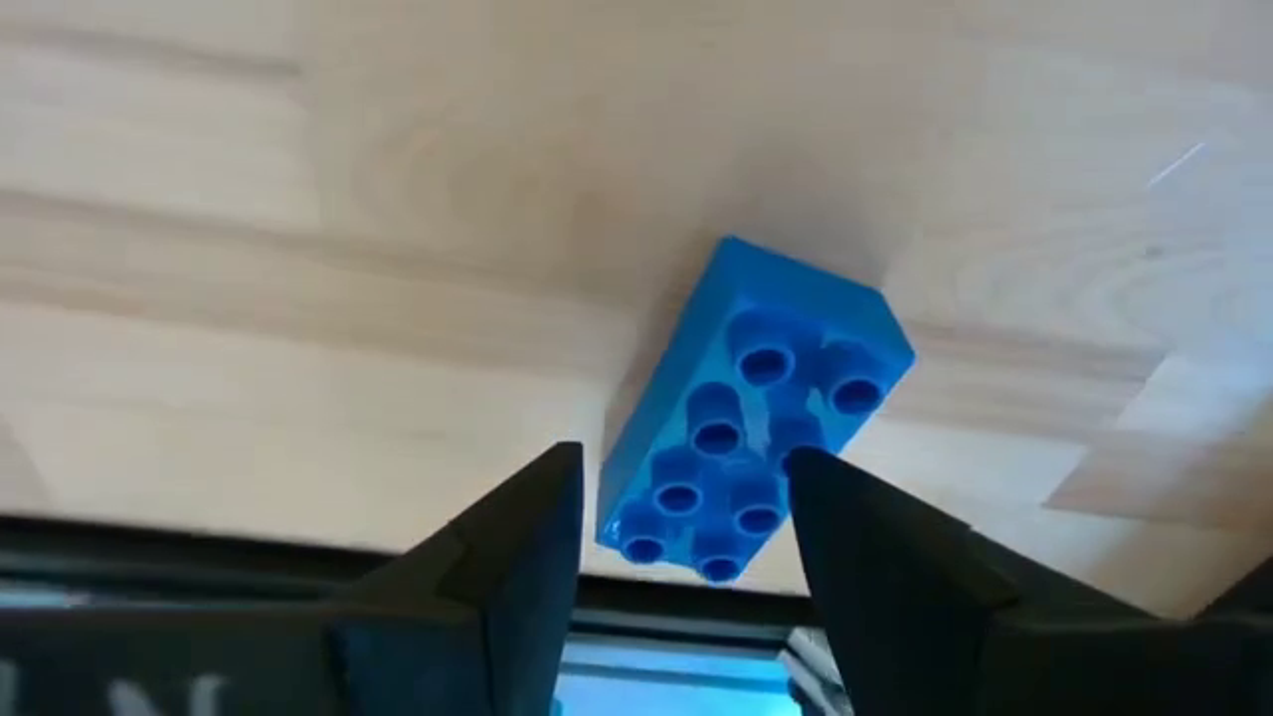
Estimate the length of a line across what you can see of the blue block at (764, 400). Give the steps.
Physical size: about 5.8 cm
Edges: (679, 564), (830, 275)
Size in the image = sqrt((830 - 679)^2 + (564 - 275)^2) = 326 px
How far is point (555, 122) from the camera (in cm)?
9.3
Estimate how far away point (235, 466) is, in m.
0.14
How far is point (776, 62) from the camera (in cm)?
8.7
